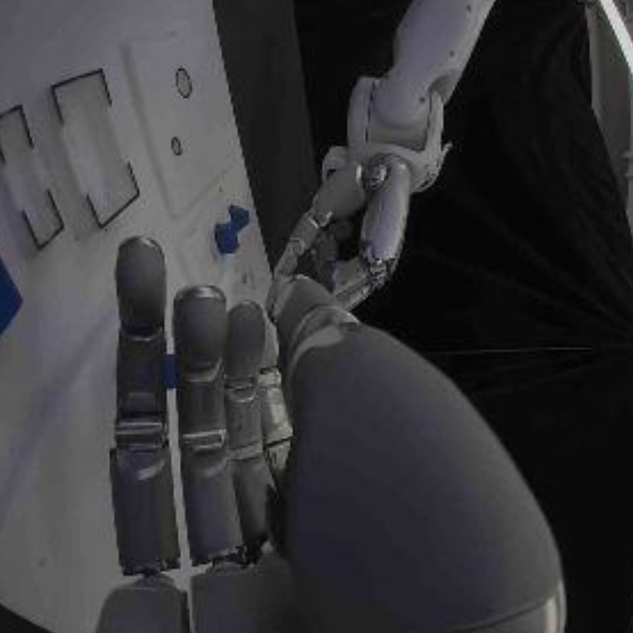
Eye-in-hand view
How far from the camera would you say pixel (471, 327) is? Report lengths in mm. Roughly 892mm
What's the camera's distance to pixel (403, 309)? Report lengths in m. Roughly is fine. Roughly 0.93m
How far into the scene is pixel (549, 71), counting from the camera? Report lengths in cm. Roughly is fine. Roughly 84cm
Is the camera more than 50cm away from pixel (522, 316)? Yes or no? Yes
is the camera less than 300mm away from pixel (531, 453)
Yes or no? No
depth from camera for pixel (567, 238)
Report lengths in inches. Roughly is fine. Roughly 32in
